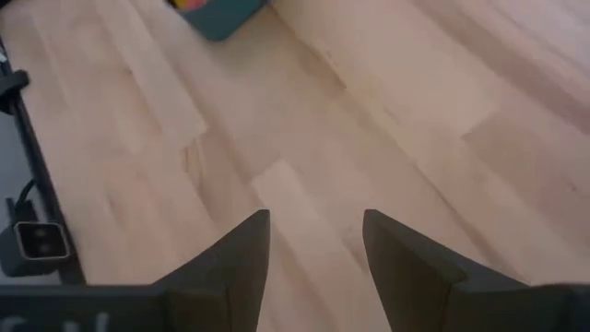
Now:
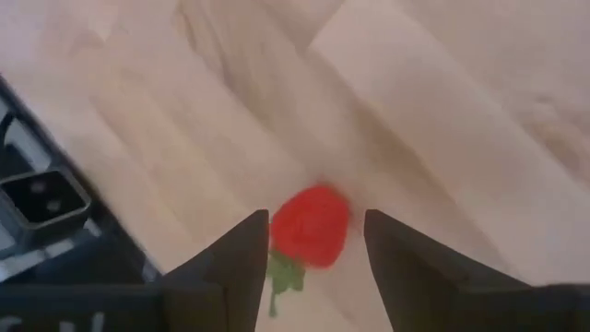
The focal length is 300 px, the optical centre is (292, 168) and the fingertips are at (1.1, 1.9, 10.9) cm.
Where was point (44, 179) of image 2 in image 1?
[46, 228]
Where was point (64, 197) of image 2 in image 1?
[52, 245]
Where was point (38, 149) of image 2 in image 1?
[44, 209]
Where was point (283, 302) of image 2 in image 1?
out of view
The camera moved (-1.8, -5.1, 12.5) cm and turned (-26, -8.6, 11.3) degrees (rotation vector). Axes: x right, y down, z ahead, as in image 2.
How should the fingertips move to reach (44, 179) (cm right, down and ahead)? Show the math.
Same point in image 1: (46, 228)
Lens distortion: small
With the camera's turn undone = (46, 228) rotated by (26, 8.6, -11.3) degrees = (118, 129)
Shift in x = 118 - 44 = 74 px
Pixels from centre = 118 - 292 = -174 px
Depth = (focal length * move right - pixels from centre * move ahead) / shift = (300 * (-1.8) - (-174) * 12.5) / 74 = (-540 - (-2175)) / 74 = 1635 / 74 = 22.1 cm
Right of the camera: about -18.5 cm
Down from the camera: about 0.8 cm
From the fingertips = (right, down, depth) - fingertips = (-18.5, 0.8, 22.1) - (1.1, 1.9, 10.9) = (-19.6, -1.1, 11.2) cm
If I closed now, would that point be between the fingertips? no
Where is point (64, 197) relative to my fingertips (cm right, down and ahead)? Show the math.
Same point in image 1: (52, 245)
Lens distortion: small
With the camera's turn undone = (52, 245) rotated by (26, 8.6, -11.3) degrees = (130, 142)
Shift in x = 130 - 64 = 66 px
Pixels from centre = 130 - 292 = -162 px
Depth = (focal length * move right - pixels from centre * move ahead) / shift = (300 * (-1.8) - (-162) * 12.5) / 66 = (-540 - (-2025)) / 66 = 1485 / 66 = 22.5 cm
Right of the camera: about -17.4 cm
Down from the camera: about 2.2 cm
From the fingertips = (right, down, depth) - fingertips = (-17.4, 2.2, 22.5) - (1.1, 1.9, 10.9) = (-18.5, 0.3, 11.6) cm
If I closed now, would that point be between the fingertips? no
